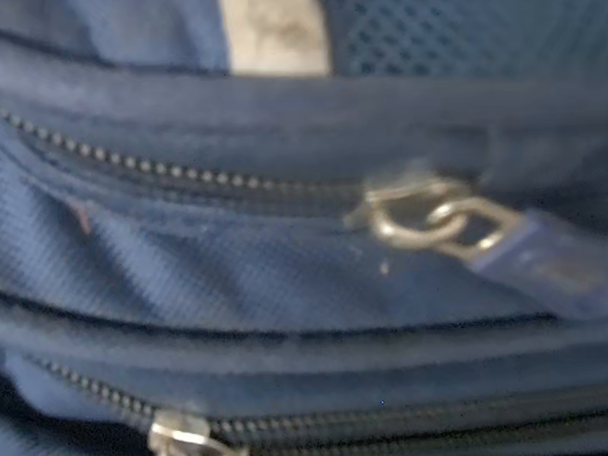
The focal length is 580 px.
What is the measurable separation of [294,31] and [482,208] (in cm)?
2.7

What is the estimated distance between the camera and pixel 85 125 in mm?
59

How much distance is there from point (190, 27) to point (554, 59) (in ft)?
0.124

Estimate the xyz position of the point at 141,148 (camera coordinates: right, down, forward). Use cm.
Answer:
(-1.8, -0.8, 6.0)

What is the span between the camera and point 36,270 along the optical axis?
0.226ft

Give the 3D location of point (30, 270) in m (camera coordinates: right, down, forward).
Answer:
(-0.035, 0.005, 0.069)

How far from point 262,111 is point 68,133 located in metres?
0.022

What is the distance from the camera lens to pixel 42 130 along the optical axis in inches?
2.37

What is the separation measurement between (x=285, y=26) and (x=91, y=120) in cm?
2.2

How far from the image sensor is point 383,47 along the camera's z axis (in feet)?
0.206

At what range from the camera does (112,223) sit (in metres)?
0.068

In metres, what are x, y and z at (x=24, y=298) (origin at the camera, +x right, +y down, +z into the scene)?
(-0.037, 0.009, 0.070)

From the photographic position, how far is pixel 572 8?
2.68 inches

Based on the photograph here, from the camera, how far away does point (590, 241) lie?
7.2 cm

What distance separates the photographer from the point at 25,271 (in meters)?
0.069

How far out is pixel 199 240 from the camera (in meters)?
0.069
